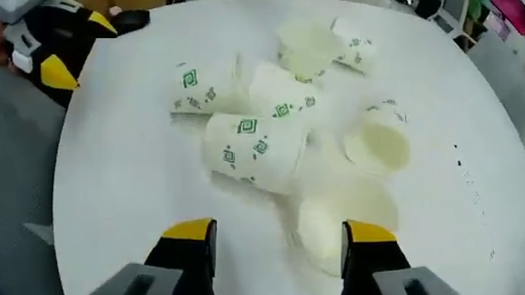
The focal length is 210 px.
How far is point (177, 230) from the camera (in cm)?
8.4
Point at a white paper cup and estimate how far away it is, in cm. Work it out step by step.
Pixel: (203, 88)
Edges: (205, 64), (206, 113)
Apparent span = √((206 - 205)² + (113 - 64)²) = 49 px
Actual span ≈ 4.9 cm
Distance = focal length · actual span / apparent span = 210 · 4.9 / 49 = 21.0 cm
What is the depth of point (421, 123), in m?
0.298
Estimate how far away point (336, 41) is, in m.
0.224
